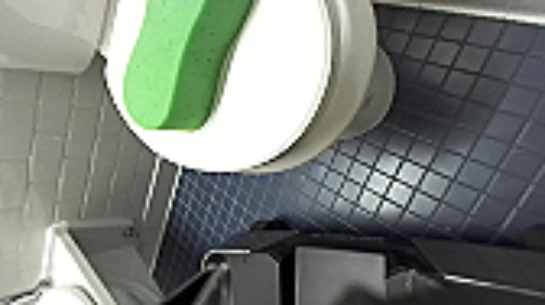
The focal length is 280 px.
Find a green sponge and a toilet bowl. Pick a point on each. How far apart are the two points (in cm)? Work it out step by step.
Green sponge: at (193, 27), depth ≈ 29.7 cm
Toilet bowl: at (306, 92), depth ≈ 28.8 cm
Offset across the image ≈ 13.8 cm
Depth offset = 29.7 - 28.8 = 0.9 cm
Distance = √(offset across the image² + depth offset²) = √(13.8² + 0.9²) = 13.8 cm
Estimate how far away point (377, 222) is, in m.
0.699
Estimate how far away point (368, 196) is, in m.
0.714
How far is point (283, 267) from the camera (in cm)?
56.3
